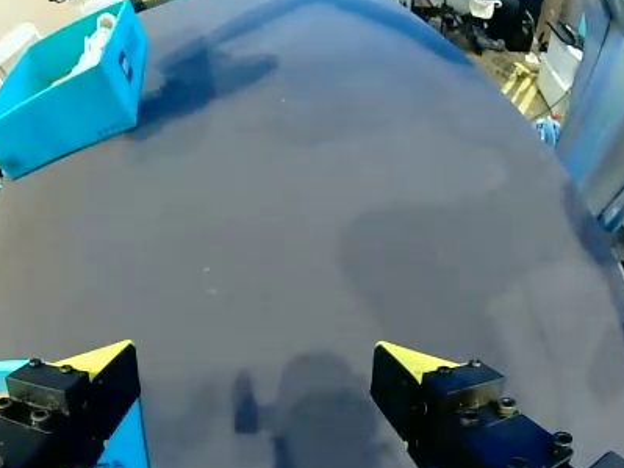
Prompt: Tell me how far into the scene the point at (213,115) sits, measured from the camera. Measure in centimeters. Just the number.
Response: 47.6

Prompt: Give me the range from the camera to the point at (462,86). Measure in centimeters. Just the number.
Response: 49.7

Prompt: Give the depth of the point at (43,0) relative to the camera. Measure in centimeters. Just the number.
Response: 136.0

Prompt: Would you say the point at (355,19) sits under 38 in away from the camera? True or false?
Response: True.

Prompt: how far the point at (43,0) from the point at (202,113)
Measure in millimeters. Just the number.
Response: 2495

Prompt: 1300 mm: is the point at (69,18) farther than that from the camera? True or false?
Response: True.

